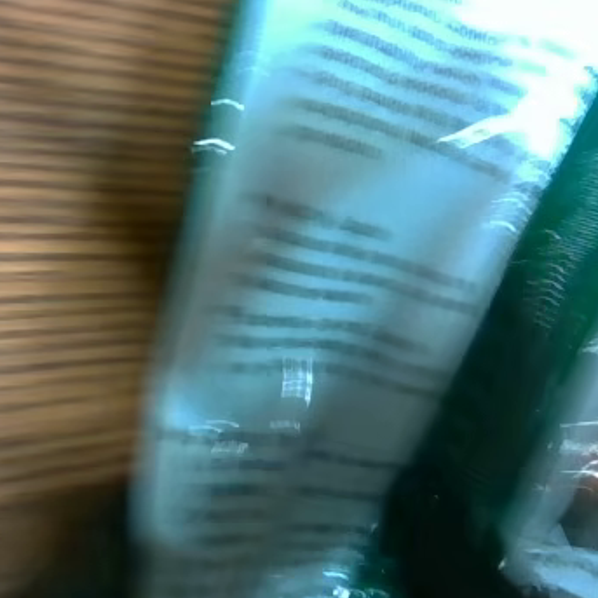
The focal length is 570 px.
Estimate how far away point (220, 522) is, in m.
0.083
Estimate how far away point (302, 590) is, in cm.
8.7
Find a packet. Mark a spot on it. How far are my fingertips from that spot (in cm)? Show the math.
Where the fingertips would meet: pixel (261, 508), depth: about 9.5 cm
Packet: pixel (400, 100), depth: about 7.9 cm
Ahead = object depth - fingertip depth = 7.9 - 9.5 = -1.6 cm
Right of the fingertips: about 1.9 cm
Down from the fingertips: about -6.3 cm
Total distance = sqrt(ahead^2 + right^2 + down^2) = sqrt((-1.6)^2 + 1.9^2 + (-6.3)^2) = 6.8 cm
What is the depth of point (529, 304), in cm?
8.7
